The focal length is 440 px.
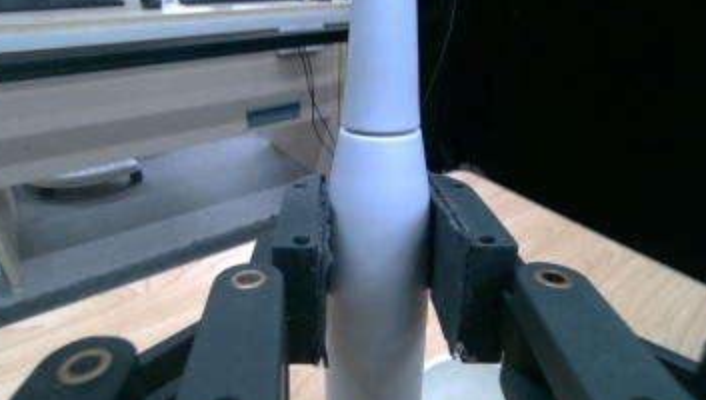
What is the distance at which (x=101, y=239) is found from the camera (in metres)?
1.465

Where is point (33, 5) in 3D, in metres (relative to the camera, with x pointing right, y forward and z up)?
(-0.922, 1.177, 0.562)

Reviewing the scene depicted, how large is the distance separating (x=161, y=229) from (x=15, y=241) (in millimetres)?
459

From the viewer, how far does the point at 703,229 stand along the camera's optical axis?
882mm

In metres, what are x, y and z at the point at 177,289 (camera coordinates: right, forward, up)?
(-0.179, 0.433, -0.090)

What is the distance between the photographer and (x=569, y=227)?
56.5 centimetres

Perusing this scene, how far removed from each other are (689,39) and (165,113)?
50.97 inches

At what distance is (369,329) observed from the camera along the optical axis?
0.305 ft

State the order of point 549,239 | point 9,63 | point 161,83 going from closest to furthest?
point 549,239 < point 9,63 < point 161,83

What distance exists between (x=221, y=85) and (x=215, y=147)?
83.2 centimetres

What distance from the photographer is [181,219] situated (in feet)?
5.227

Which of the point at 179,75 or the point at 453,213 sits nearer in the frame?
the point at 453,213

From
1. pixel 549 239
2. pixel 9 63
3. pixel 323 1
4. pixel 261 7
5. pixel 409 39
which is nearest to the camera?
pixel 409 39

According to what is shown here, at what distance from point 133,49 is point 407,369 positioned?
1.016 m

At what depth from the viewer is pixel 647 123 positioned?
2.946ft

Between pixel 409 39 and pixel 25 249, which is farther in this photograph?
pixel 25 249

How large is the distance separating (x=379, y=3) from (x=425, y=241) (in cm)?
4.8

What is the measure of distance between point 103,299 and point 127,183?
5.198ft

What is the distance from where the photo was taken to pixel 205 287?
43.7 centimetres

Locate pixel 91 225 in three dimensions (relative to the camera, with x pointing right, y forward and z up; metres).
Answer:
(-0.957, 1.532, -0.092)

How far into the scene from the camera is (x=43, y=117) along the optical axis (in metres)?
1.122

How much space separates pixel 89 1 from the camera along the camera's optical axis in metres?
1.260

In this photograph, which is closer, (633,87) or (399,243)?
(399,243)
